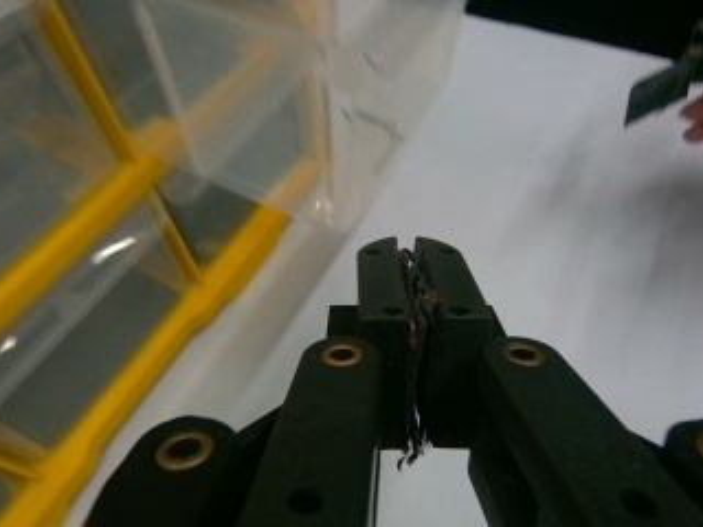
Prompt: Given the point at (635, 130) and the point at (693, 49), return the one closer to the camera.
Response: The point at (693, 49) is nearer.

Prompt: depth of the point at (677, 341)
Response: The depth is 27.9 cm.

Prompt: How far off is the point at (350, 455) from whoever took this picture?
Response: Roughly 5.2 cm.

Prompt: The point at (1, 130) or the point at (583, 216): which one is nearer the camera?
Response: The point at (1, 130) is closest.

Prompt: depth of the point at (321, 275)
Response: It's 31.2 cm away.

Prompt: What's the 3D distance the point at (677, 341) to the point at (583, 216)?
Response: Roughly 10.2 cm.

